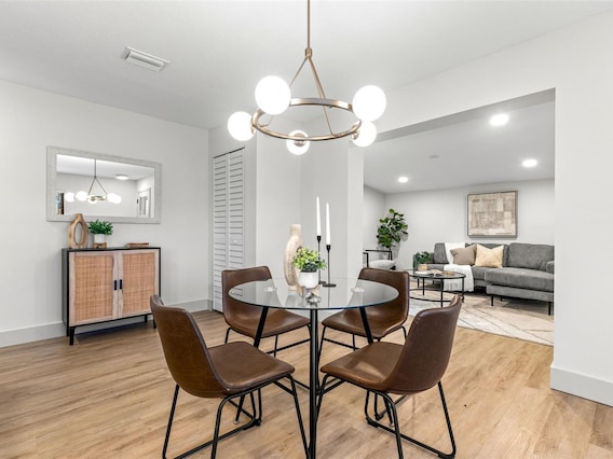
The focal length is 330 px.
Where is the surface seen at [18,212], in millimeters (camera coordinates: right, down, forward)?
(-2826, -164, 3298)

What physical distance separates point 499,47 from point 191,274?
4.15 metres

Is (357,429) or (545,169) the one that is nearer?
(357,429)

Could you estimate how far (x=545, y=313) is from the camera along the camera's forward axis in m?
4.39

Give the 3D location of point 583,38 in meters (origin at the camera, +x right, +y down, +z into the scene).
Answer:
(1.85, -1.28, 2.16)

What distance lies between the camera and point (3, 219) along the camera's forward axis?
322 cm

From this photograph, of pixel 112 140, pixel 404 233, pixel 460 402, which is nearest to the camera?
pixel 460 402

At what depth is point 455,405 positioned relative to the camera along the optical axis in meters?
2.05

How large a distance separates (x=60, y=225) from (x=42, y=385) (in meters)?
1.77

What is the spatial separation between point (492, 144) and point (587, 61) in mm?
2958

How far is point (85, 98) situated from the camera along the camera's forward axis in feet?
11.8

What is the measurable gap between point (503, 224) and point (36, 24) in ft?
23.7

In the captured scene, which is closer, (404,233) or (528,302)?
(528,302)

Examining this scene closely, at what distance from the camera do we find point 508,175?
608 cm

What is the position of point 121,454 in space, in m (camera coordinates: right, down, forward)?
(-0.90, 1.10, 1.62)

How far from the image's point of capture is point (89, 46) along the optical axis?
257 cm

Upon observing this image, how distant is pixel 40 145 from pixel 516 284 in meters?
6.24

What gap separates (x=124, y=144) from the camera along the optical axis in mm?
3954

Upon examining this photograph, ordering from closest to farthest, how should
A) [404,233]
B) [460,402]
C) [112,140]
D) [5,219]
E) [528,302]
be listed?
[460,402] → [5,219] → [112,140] → [528,302] → [404,233]

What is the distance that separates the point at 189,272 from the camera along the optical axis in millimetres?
4486

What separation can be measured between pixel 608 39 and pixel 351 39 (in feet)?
5.39

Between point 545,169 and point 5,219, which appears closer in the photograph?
point 5,219

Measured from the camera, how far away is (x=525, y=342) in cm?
321
